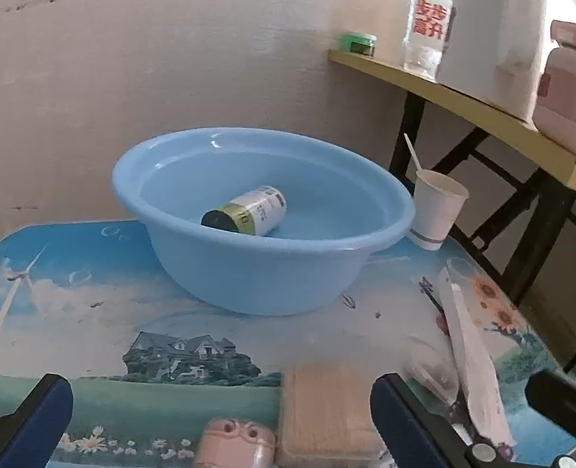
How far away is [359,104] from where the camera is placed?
76.7cm

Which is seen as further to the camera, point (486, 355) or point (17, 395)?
point (486, 355)

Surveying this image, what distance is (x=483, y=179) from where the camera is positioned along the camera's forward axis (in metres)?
0.599

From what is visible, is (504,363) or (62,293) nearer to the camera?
(62,293)

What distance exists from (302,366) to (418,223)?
0.864 ft

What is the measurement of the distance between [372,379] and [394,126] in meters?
0.708

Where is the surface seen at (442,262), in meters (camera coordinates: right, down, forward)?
(0.192, 0.030, 0.414)

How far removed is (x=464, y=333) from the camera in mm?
270

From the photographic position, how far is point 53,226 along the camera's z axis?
34.2 cm

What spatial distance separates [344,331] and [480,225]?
41.5cm

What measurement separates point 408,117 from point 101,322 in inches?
26.89

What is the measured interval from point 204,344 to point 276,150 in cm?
24.4

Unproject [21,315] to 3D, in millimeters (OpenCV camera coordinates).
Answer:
(-214, 62, 225)

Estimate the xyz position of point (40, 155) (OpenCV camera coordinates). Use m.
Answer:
(-0.520, -0.188, 0.626)

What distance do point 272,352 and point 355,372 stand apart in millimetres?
63

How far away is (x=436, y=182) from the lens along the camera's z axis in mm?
438

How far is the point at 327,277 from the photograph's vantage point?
0.244 meters

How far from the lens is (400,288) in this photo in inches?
13.71

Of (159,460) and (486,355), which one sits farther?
(486,355)

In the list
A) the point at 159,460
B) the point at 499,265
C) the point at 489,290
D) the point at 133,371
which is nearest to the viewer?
the point at 159,460

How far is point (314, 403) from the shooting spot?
204mm

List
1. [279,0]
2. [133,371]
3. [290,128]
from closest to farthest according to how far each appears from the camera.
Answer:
[133,371] < [279,0] < [290,128]

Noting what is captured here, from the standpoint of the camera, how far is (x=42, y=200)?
2.228 ft
